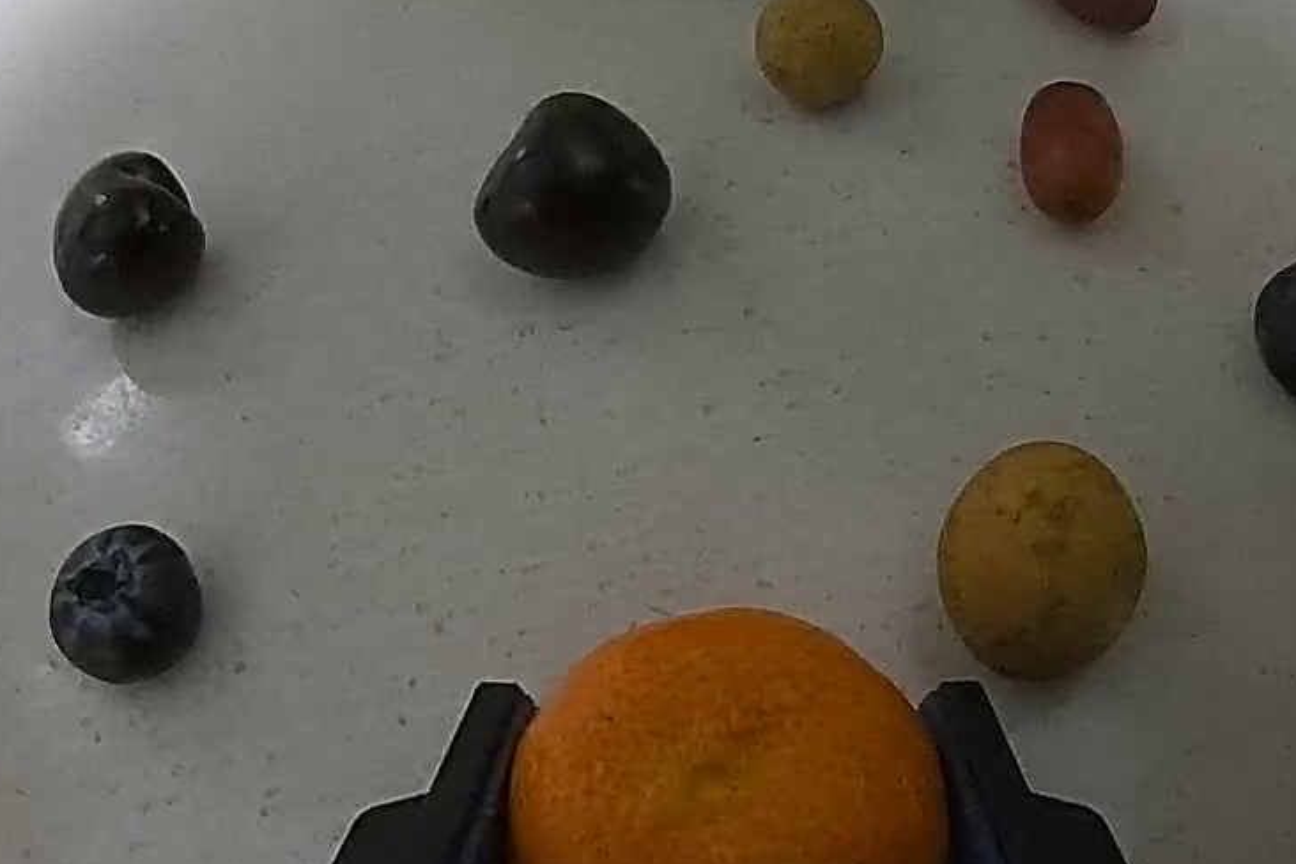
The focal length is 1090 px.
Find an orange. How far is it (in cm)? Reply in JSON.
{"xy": [728, 833], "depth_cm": 8.7}
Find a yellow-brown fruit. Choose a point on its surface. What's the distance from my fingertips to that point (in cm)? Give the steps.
Where the fingertips would meet: pixel (724, 714), depth ≈ 13.1 cm
Yellow-brown fruit: pixel (1040, 560), depth ≈ 11.7 cm
Forward = object depth − fingertip depth = 11.7 − 13.1 = -1.4 cm
Right of the fingertips ≈ 3.5 cm
Down from the fingertips ≈ -2.0 cm
Straight-line distance = √(forward² + right² + down²) = √((-1.4)² + 3.5² + (-2.0)²) = 4.3 cm
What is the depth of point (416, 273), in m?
0.170
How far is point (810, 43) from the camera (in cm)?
17.4
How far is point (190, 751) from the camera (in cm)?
12.7
